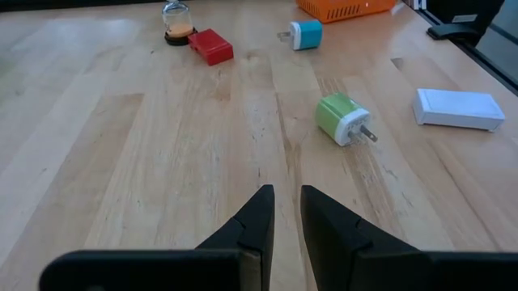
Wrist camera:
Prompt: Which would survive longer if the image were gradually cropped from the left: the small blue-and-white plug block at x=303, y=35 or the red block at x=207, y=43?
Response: The small blue-and-white plug block.

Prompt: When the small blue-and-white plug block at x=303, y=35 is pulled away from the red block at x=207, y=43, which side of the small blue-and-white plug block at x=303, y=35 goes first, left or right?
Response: Right.

